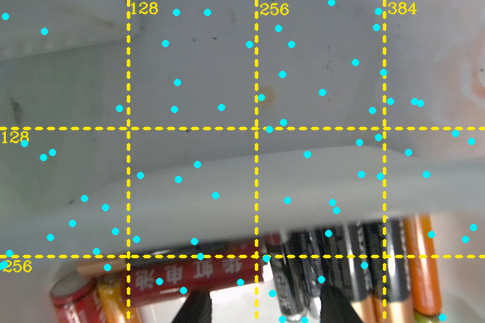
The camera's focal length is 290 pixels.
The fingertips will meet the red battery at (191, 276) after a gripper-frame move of 25 millimetres left, 1 millimetre up and 3 millimetres forward.
